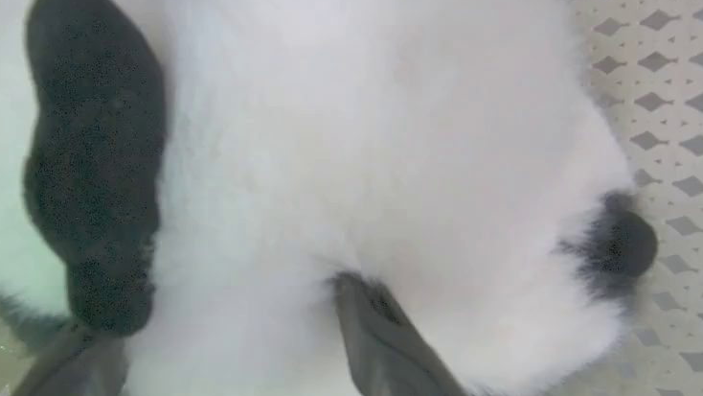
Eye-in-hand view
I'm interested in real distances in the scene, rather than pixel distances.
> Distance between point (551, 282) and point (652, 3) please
About 10.0 centimeters
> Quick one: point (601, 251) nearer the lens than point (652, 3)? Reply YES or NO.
YES
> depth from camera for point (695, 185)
About 17.1 centimeters
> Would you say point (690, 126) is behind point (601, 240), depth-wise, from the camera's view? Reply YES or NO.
YES
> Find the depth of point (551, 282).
About 13.8 centimeters
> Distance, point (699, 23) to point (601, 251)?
About 7.9 centimeters
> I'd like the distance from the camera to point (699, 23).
About 16.4 centimeters
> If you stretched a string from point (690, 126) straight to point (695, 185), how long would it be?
About 1.9 centimeters
